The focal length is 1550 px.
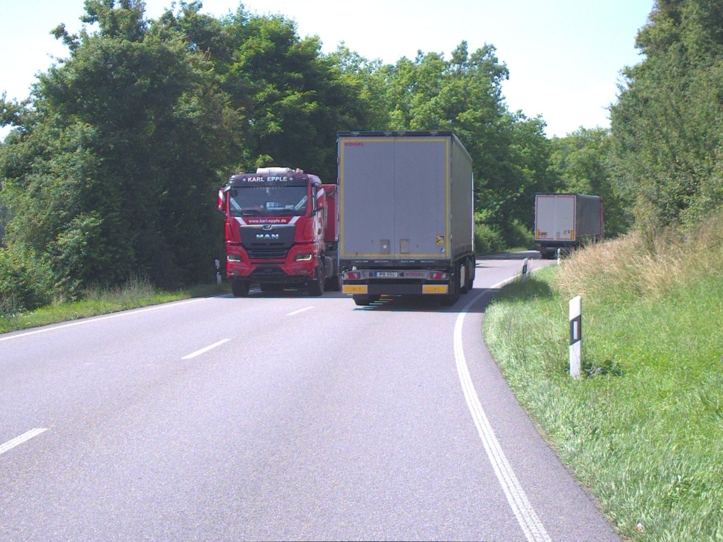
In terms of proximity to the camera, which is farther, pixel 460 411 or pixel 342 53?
pixel 342 53

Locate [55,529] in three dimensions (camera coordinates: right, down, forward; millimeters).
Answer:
(-1656, 1389, 8391)

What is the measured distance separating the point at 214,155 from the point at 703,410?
41479 millimetres

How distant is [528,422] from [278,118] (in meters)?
55.3

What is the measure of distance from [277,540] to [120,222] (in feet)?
118

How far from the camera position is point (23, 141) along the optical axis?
160 feet

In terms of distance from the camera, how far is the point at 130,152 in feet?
147

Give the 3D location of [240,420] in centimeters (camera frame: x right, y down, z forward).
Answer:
(-104, 128, 1337)

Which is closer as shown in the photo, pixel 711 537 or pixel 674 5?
pixel 711 537

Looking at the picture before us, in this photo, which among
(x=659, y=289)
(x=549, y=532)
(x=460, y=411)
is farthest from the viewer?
(x=659, y=289)

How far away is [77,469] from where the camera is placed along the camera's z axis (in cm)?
1048

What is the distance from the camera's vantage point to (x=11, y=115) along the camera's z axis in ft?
158

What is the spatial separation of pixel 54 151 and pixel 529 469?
37.0 metres

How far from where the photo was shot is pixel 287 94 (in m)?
68.4

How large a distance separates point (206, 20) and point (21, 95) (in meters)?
8.98

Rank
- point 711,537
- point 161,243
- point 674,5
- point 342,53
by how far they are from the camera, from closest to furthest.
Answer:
point 711,537
point 161,243
point 674,5
point 342,53

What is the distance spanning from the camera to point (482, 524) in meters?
8.57

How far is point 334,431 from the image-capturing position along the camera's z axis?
12.6 metres

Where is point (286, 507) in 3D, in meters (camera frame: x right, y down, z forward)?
(-0.44, 1.37, 9.05)

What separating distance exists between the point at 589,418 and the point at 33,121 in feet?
128

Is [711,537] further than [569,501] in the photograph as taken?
No

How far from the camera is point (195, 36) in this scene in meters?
54.1

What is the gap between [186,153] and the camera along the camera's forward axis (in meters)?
52.0
